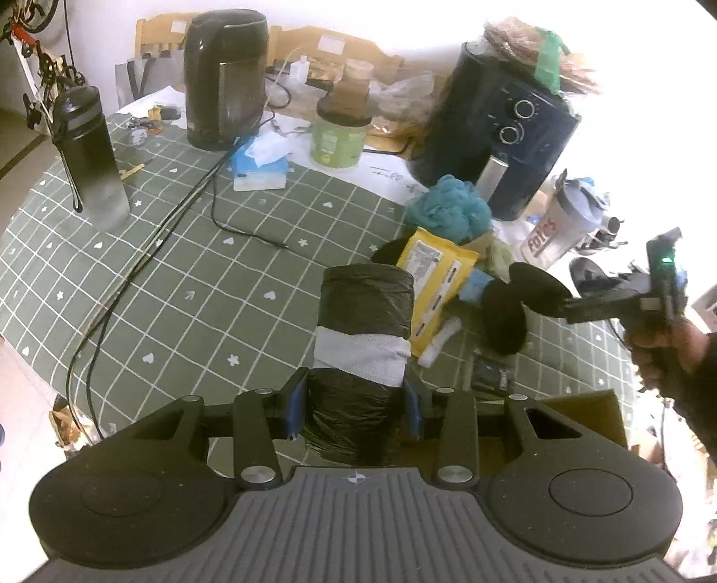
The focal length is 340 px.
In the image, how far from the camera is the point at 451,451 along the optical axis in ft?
0.217

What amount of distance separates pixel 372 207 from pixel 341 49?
0.538 m

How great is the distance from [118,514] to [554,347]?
22.15 inches

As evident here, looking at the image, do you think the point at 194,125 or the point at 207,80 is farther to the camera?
the point at 194,125

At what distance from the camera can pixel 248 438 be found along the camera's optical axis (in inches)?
2.82

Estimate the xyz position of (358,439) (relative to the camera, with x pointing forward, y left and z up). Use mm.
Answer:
(118, -1, -54)

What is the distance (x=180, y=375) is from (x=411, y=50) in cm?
85.2

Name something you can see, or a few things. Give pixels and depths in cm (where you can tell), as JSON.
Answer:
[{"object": "cardboard box", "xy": [578, 412]}, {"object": "green tub", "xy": [338, 139], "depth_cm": 49.7}, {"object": "black bag roll", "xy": [364, 305], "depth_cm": 13.0}, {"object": "dark bottle", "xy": [90, 153], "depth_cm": 28.4}, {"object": "cable", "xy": [134, 269]}, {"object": "kettle", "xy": [224, 85], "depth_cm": 42.9}]

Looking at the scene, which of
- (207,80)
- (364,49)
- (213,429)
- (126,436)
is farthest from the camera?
(364,49)

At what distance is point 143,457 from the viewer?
0.056 m

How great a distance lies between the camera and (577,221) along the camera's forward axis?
0.418 m

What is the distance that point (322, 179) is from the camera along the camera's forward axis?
53.6cm

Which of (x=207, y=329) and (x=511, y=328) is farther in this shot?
(x=511, y=328)

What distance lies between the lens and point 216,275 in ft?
1.309

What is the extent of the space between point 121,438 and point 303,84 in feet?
2.573

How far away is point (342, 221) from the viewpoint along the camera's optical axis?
19.48 inches

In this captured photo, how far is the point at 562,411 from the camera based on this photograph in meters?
0.249

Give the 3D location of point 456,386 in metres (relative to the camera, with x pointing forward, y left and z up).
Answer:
(0.395, -0.126, -0.111)
